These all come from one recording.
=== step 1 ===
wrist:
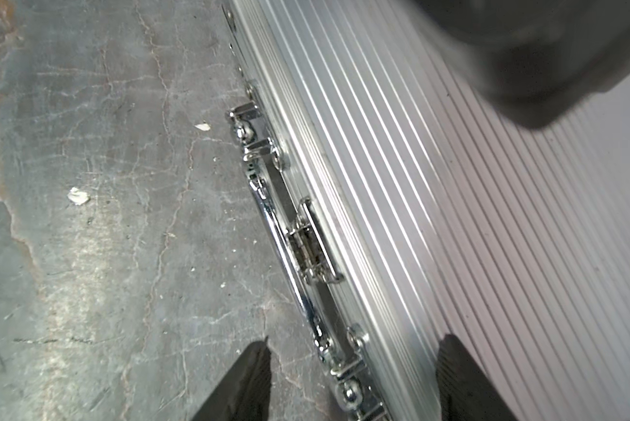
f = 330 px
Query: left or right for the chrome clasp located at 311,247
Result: left
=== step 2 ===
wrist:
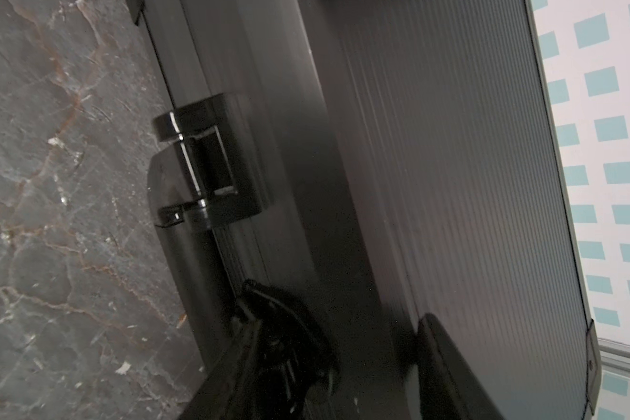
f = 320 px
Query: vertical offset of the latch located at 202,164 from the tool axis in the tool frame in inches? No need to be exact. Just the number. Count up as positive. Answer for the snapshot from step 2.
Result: 2
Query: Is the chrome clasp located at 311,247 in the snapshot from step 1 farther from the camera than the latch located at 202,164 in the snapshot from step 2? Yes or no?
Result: Yes
